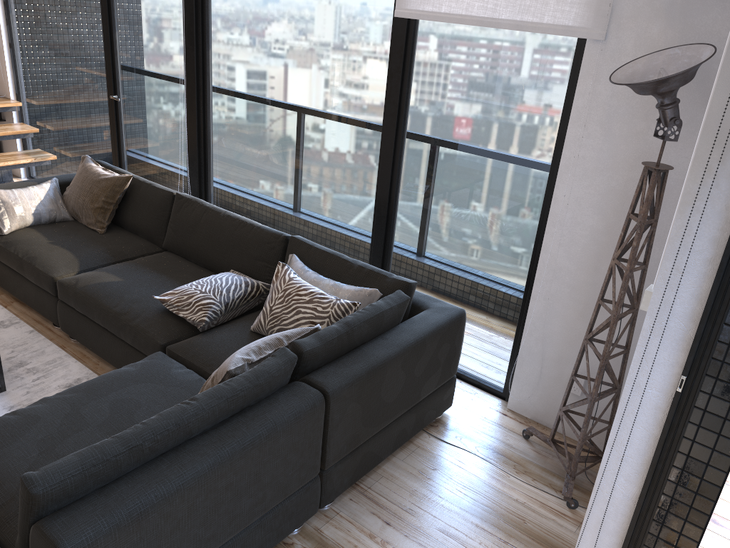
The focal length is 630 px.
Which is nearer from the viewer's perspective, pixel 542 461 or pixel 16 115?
pixel 542 461

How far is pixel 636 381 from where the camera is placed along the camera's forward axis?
5.80 feet

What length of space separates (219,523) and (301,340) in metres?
0.69

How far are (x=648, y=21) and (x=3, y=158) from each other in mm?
5051

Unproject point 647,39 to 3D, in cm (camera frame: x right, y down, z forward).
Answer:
(107, -93, 240)

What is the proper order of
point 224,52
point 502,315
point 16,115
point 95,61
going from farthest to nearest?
point 16,115 > point 95,61 > point 224,52 > point 502,315

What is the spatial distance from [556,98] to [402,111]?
813 millimetres

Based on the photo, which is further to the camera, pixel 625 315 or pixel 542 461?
pixel 542 461

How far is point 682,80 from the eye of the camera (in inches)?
80.9

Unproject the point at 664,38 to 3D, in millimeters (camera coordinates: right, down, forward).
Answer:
(1121, -919, 2369)

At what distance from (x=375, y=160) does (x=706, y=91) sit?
5.44ft

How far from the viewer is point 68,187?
13.5ft

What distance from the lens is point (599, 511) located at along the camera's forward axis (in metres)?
1.96

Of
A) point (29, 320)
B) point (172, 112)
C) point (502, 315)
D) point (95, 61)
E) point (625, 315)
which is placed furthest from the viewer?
point (95, 61)

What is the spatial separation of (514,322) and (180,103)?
2.77m

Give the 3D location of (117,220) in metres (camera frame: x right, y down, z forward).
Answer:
(-1.61, -0.41, 4.12)

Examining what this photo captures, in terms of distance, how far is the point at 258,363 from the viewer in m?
2.32

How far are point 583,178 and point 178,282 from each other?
2111 millimetres

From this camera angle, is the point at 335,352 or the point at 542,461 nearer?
the point at 335,352

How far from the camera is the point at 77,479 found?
1.65m

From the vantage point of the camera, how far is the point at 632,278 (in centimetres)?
241

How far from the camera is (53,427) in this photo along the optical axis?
7.37 ft

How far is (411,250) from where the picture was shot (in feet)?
11.4
